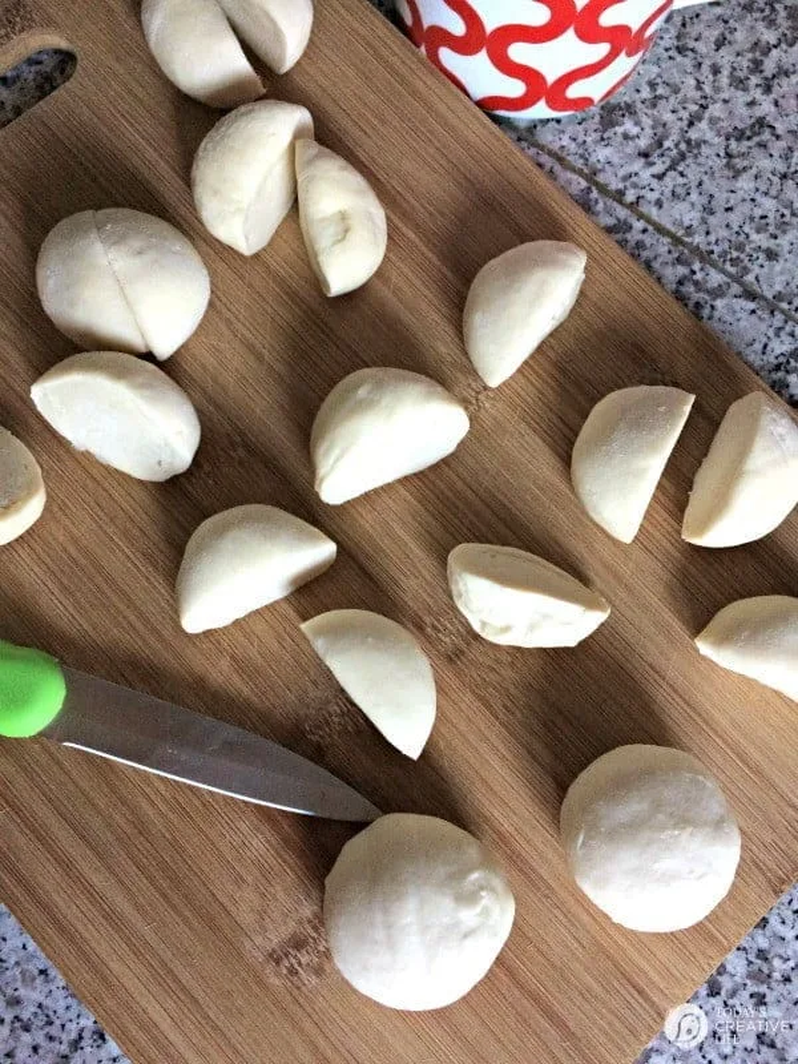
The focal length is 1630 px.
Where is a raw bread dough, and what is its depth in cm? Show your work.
Location: (415, 911)
Edge pixels: (408, 813), (422, 1008)
Size in the image = sqrt((422 - 408)**2 + (1008 - 813)**2) = 196 px
Actual size ~ 5.1 cm
Depth = focal length * actual size / size in the image = 1630 * 5.1 / 196 = 42.4 cm
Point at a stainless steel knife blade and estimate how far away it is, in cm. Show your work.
Location: (198, 750)
Edge pixels: (65, 705), (379, 814)
Size in the image = sqrt((379 - 65)**2 + (814 - 705)**2) = 332 px
Actual size ~ 8.9 cm
Depth = focal length * actual size / size in the image = 1630 * 8.9 / 332 = 43.7 cm
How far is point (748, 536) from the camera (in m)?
0.445
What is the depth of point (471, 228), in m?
0.464
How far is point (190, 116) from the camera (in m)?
0.466
